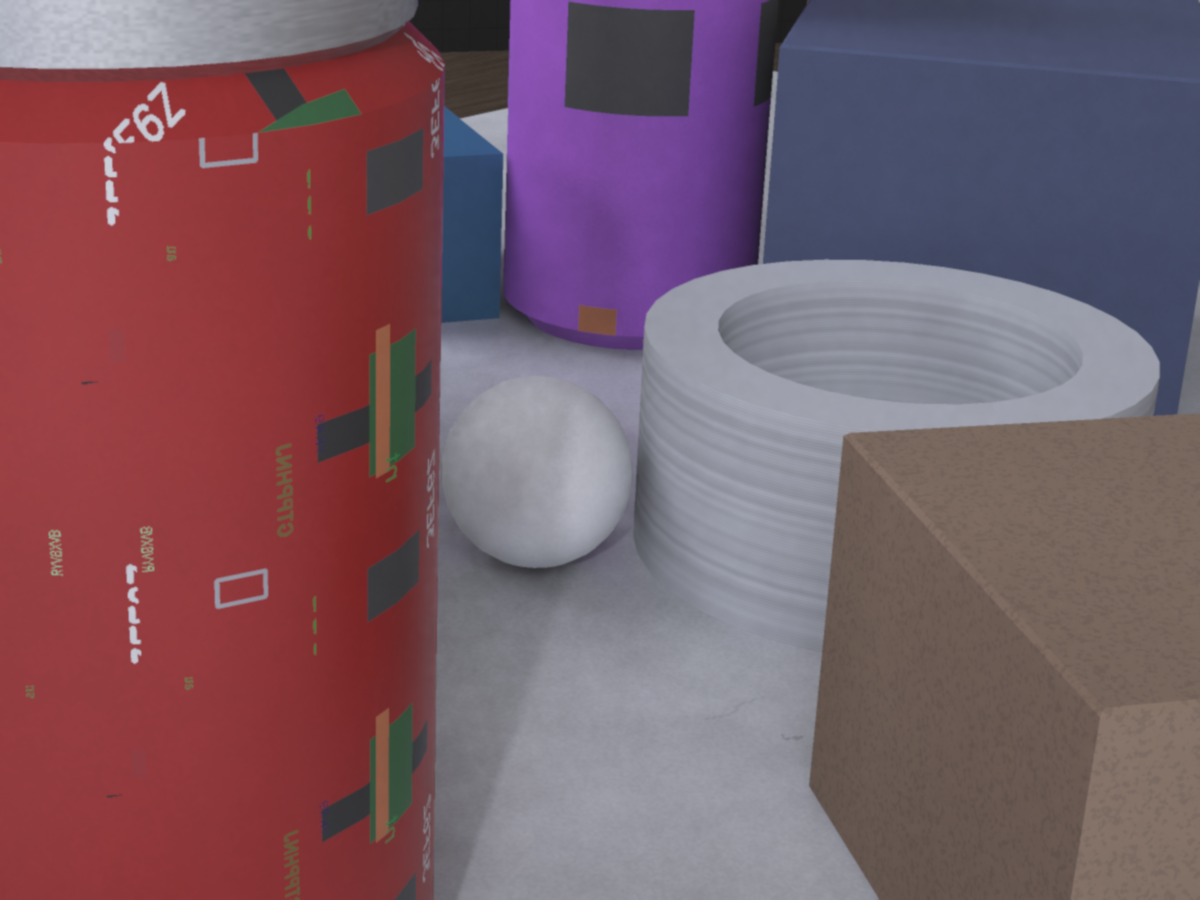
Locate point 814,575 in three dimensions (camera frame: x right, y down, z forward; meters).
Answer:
(0.041, 0.024, 0.388)

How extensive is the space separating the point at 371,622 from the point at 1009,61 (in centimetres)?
27.1

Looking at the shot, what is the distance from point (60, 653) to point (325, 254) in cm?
5.5

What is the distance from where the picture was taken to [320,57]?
0.731 ft

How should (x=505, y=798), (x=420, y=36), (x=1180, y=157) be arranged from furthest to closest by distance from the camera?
(x=1180, y=157), (x=505, y=798), (x=420, y=36)

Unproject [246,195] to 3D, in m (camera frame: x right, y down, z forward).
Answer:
(-0.038, -0.027, 0.216)

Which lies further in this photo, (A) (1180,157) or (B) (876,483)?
(A) (1180,157)

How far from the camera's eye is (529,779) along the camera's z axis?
347 mm

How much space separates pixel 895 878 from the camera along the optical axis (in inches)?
12.20

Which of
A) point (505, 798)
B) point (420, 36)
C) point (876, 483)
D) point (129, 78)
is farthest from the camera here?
point (505, 798)

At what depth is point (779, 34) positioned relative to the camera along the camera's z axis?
4.300 m

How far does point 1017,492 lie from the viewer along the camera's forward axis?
302 millimetres

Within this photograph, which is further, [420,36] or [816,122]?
[816,122]

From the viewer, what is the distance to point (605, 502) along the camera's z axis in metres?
0.406

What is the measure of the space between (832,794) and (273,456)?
14.2cm

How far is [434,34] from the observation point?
4.050 m

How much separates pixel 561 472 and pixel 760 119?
17.3 centimetres

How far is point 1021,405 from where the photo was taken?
1.274 ft

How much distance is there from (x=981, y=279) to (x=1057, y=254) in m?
0.027

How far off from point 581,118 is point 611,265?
40mm

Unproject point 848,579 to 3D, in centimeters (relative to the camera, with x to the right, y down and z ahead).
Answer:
(4.0, 2.1, 32.3)

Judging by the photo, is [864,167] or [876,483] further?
[864,167]

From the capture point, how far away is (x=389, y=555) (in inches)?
9.87
